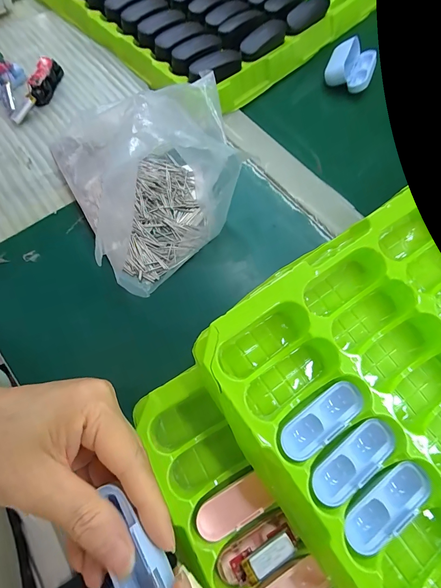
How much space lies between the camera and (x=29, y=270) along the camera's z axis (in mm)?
304

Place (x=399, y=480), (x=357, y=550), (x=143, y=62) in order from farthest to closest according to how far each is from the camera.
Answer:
1. (x=143, y=62)
2. (x=399, y=480)
3. (x=357, y=550)

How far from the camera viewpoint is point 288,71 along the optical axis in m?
0.393

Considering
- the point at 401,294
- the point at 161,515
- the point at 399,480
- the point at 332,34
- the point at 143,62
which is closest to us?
the point at 161,515

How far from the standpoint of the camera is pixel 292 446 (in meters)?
0.206

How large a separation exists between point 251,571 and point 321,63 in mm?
522

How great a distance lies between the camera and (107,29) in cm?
37.6

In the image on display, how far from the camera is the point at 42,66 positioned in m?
0.362

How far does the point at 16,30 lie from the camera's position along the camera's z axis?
1.348ft

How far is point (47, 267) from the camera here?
308 mm

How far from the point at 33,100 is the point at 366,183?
0.382m

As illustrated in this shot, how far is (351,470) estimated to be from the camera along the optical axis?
20.5 cm

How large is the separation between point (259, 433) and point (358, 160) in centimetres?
32.4

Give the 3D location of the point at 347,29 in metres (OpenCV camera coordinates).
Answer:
(0.168, -0.349, 0.422)

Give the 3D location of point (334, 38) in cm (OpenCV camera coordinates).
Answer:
(14.7, -32.9, 41.2)

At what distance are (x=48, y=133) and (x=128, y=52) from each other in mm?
136

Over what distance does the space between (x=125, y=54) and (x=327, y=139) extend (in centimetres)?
26.0

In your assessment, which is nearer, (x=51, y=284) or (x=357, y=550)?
(x=357, y=550)

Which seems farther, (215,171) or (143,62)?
(143,62)

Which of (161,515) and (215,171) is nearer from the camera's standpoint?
(161,515)

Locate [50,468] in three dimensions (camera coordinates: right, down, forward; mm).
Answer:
(-78, 80, 147)

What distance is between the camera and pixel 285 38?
0.376m

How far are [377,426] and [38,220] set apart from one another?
34.1 cm
